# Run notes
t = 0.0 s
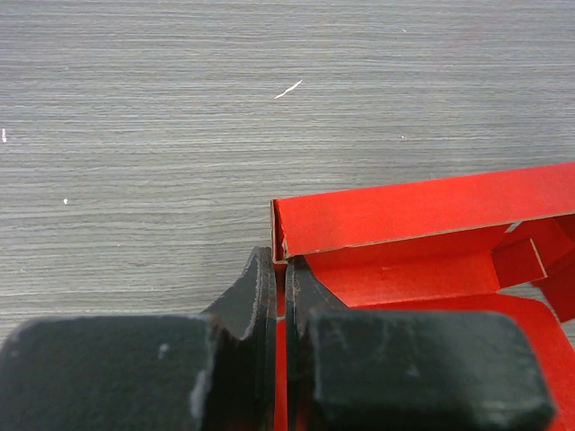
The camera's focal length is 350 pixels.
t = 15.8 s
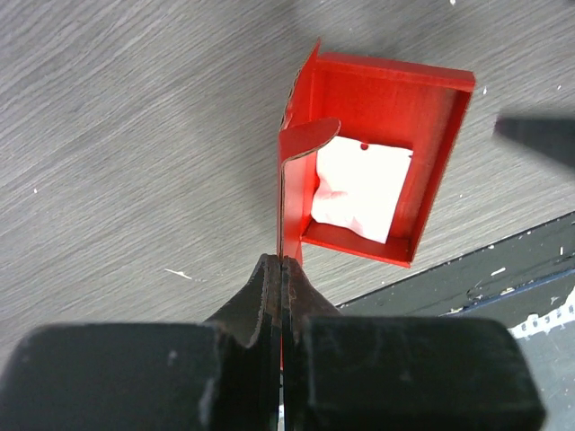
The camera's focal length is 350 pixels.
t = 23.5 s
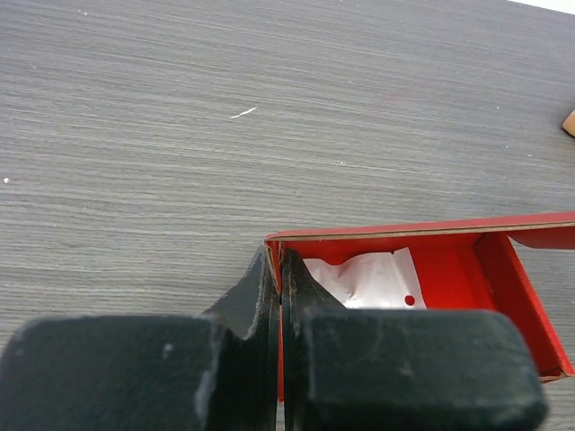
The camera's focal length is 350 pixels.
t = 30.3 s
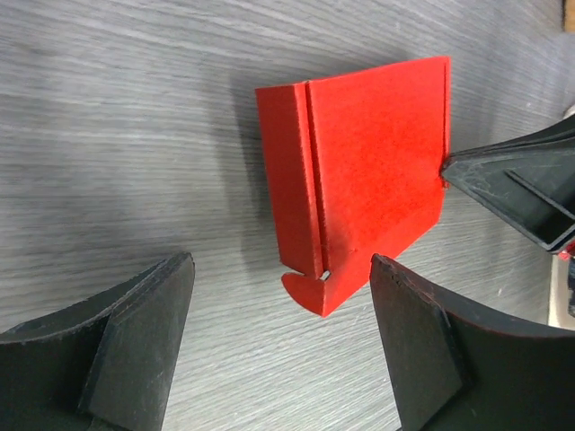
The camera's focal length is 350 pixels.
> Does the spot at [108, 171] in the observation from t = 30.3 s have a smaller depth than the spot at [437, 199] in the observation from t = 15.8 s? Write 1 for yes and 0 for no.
1
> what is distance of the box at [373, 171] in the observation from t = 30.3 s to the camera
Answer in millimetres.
roughly 164 mm
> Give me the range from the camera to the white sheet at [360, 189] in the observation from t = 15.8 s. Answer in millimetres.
roughly 239 mm
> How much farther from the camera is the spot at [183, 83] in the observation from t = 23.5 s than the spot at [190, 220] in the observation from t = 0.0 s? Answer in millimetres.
76 mm
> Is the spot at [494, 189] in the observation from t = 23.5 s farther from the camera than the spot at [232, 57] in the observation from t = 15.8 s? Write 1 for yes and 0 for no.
1
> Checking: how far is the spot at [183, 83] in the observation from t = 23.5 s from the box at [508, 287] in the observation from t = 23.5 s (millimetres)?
roughly 262 mm
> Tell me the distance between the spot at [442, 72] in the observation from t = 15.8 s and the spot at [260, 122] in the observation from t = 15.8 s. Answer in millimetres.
roughly 117 mm
